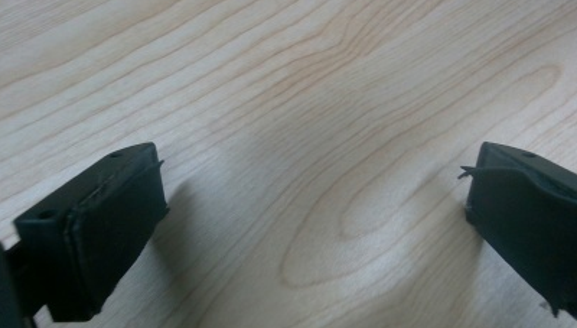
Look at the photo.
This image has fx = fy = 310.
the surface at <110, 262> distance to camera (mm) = 64
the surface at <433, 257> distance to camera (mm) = 91
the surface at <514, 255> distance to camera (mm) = 72
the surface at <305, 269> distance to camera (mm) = 90
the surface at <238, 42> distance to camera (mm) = 120
